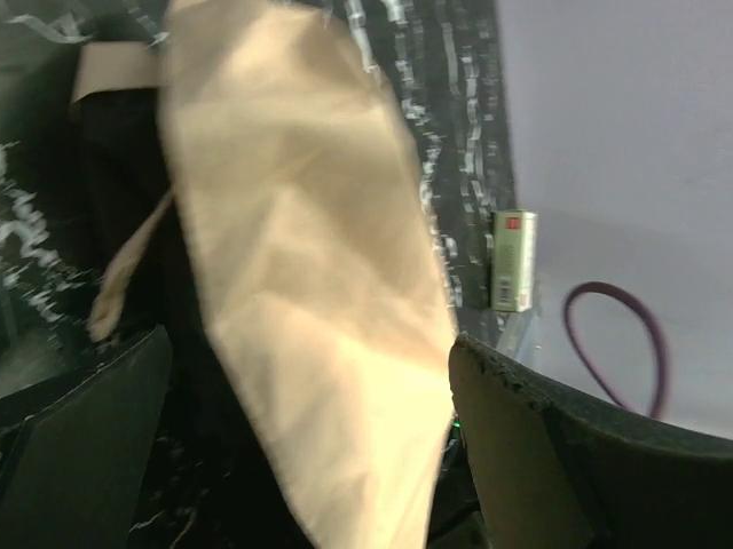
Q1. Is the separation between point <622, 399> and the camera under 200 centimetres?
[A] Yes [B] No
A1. A

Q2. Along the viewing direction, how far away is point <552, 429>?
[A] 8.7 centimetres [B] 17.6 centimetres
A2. A

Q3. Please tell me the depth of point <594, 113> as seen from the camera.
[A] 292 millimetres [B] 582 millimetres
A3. B

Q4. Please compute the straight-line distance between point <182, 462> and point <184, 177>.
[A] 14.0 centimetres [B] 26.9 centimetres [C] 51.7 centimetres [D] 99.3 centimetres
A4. A

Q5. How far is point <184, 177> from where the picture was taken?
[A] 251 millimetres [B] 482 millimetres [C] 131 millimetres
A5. C

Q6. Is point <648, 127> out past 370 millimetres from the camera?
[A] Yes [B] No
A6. A

